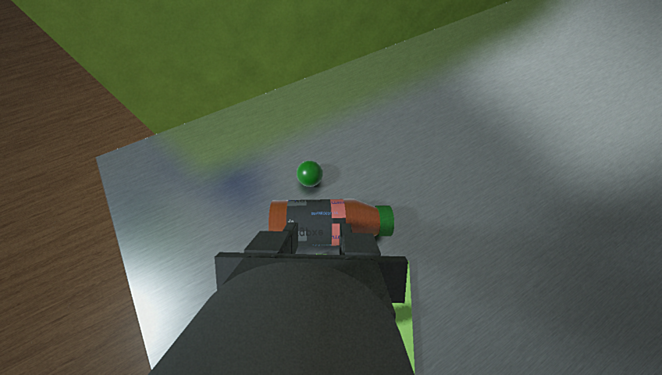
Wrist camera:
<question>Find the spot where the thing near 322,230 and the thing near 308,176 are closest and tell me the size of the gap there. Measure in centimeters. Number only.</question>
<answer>2.0</answer>
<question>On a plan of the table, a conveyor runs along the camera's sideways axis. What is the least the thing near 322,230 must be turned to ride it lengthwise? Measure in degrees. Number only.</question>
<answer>2</answer>
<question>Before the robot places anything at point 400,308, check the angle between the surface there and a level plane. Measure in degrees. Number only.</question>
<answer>0</answer>
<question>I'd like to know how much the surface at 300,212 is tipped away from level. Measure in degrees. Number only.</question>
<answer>13</answer>
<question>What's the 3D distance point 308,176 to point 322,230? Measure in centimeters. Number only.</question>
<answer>6.1</answer>
